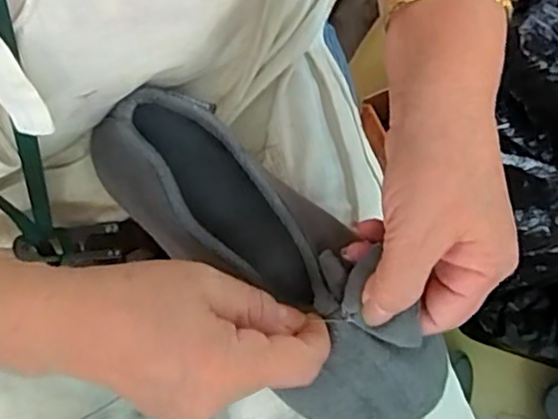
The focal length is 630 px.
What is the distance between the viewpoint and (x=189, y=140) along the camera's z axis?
1.206 ft

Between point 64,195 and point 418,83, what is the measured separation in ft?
0.719

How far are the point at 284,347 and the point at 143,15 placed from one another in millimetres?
155

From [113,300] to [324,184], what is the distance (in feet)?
0.569

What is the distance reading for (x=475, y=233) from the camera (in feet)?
0.911

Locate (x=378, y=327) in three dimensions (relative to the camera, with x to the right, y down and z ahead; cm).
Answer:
(5.0, 5.9, 31.0)

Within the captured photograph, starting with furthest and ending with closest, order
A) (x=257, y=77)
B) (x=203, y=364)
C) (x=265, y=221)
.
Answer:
(x=257, y=77), (x=265, y=221), (x=203, y=364)

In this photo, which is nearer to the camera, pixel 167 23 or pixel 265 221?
pixel 167 23

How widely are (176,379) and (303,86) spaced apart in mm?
236

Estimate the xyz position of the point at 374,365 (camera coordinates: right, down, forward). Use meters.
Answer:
(0.048, 0.079, 0.312)

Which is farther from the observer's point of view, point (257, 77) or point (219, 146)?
point (257, 77)

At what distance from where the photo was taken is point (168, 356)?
267 millimetres

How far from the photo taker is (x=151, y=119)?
361 mm

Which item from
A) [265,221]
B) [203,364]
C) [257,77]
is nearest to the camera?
[203,364]

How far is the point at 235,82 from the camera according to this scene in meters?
0.403

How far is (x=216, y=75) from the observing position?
38.0cm

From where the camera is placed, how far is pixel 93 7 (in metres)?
0.254

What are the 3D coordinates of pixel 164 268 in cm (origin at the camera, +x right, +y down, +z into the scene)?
(-5.2, 2.8, 28.9)

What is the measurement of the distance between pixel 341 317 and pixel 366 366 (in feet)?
0.090

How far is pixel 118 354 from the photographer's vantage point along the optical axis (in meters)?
0.271

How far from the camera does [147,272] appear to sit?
0.940 ft

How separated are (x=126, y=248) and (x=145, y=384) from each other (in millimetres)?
169

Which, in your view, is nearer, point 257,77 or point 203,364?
point 203,364
